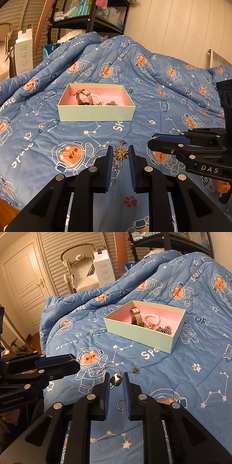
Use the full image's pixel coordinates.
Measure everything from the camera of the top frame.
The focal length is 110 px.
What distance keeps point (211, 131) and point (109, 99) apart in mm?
333

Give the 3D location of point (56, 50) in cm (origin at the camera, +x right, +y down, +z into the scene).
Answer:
(-31.4, -34.5, 43.1)

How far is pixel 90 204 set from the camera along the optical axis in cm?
4.7

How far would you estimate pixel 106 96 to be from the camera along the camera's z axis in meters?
0.411

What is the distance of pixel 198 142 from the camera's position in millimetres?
132

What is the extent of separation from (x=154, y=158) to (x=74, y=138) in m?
0.184

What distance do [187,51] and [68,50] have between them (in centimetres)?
136.8

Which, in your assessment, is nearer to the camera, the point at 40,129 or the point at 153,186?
the point at 153,186

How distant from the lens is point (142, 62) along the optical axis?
0.507m

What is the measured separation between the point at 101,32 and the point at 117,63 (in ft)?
4.011

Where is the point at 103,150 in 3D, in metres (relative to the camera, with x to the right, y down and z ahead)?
(-0.027, 0.071, 0.217)

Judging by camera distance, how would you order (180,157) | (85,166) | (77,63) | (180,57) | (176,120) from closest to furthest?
(180,157) → (85,166) → (176,120) → (77,63) → (180,57)

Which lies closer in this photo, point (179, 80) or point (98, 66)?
point (98, 66)

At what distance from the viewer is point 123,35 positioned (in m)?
0.483

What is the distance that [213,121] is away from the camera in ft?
1.214

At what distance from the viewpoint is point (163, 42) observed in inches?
41.62

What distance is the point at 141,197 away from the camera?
14.2 cm
